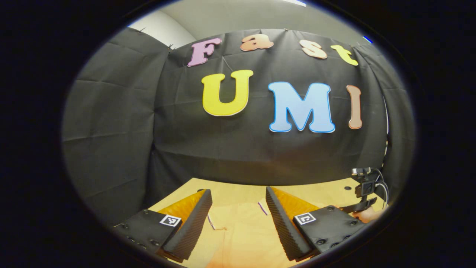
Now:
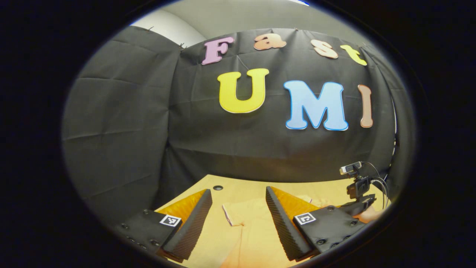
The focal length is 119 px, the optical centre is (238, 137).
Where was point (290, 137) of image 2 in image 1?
[274, 140]
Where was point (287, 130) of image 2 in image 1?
[270, 132]
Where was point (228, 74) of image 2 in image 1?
[212, 76]
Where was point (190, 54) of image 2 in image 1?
[177, 56]
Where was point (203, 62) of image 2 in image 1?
[189, 64]
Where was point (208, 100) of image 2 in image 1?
[192, 103]
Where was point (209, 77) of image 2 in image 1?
[193, 80]
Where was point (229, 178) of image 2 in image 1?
[213, 181]
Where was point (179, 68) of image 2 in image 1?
[166, 70]
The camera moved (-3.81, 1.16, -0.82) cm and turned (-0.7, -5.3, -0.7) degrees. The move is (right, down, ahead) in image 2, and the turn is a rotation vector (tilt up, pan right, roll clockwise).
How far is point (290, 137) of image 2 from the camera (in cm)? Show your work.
Match in image 1: (274, 140)
Lens distortion: small
With the camera's turn undone = (274, 140) rotated by (0.7, 5.3, 0.7) degrees = (286, 139)
Parallax in x = 286 - 290 = -4 px, too small to triangulate
Estimated depth: about 64.1 cm
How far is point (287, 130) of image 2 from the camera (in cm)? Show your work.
Match in image 1: (270, 132)
Lens distortion: small
With the camera's turn undone = (270, 132) rotated by (0.7, 5.3, 0.7) degrees = (282, 131)
Parallax in x = 282 - 287 = -5 px, too small to triangulate
Estimated depth: about 64.7 cm
